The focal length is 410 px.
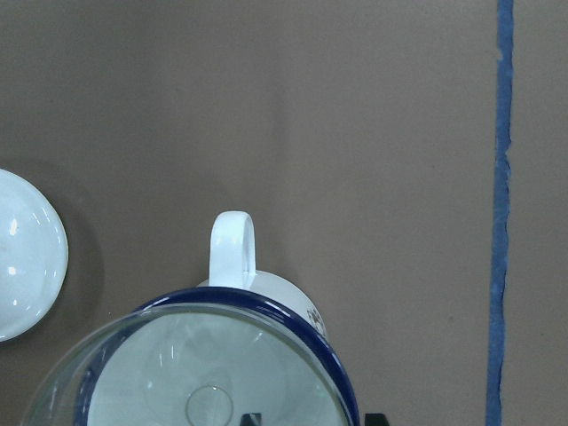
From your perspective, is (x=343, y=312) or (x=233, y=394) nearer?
(x=233, y=394)

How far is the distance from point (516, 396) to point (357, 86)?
0.692ft

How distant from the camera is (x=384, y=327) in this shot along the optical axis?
25.2cm

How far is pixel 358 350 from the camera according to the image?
0.829 feet

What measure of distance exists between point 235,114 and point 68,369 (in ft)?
0.536

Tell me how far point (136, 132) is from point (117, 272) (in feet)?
0.292

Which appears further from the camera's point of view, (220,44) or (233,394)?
(220,44)

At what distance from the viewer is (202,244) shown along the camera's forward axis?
0.842ft

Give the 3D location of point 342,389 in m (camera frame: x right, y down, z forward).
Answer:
(0.024, 0.071, 0.168)

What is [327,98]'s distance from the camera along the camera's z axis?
0.826ft

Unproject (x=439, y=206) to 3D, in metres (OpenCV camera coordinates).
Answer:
(0.094, -0.005, 0.249)

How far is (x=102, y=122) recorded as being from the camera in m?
0.259

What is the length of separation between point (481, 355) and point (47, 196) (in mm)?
287

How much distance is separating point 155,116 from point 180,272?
0.324ft

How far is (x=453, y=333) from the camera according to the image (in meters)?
0.250

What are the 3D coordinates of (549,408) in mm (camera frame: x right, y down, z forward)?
(161, 117, 247)

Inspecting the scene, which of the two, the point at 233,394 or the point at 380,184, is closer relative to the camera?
the point at 233,394

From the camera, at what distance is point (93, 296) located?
0.261m

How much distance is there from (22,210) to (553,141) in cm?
32.6

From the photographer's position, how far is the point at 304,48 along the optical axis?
25.2cm

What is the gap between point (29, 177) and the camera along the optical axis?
0.262 meters
